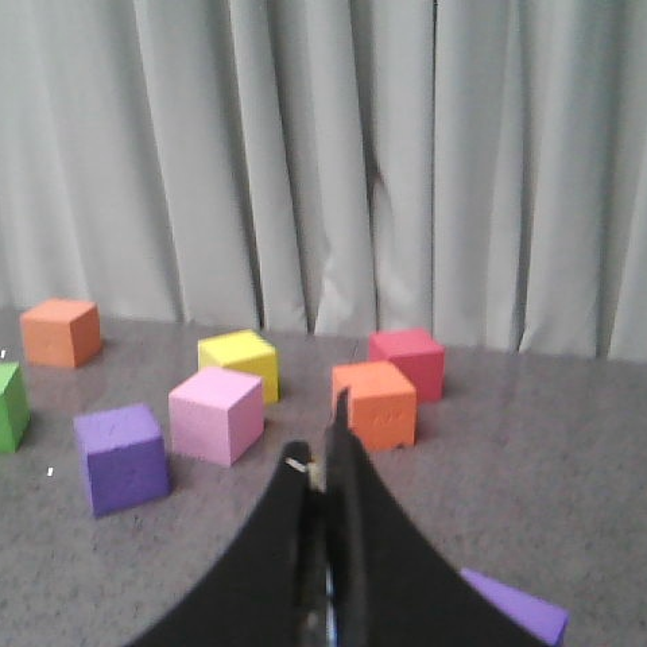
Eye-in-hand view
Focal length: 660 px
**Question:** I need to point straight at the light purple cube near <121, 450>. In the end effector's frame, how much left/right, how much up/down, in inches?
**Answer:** Move the gripper 5.9 in to the left and 8.2 in down.

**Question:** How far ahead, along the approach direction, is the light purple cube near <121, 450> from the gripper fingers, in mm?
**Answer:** Estimated 337 mm.

